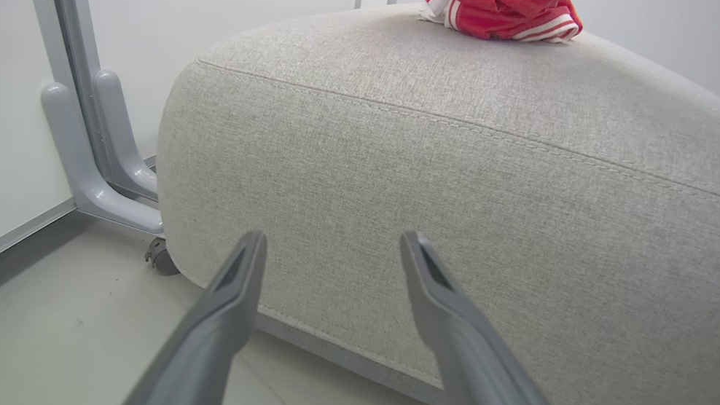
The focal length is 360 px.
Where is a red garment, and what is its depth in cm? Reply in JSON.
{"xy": [505, 1], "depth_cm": 28.8}
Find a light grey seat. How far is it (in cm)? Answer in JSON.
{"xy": [605, 197], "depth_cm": 20.6}
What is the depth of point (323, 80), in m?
0.26
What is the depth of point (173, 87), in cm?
30.9
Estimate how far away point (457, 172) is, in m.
0.23
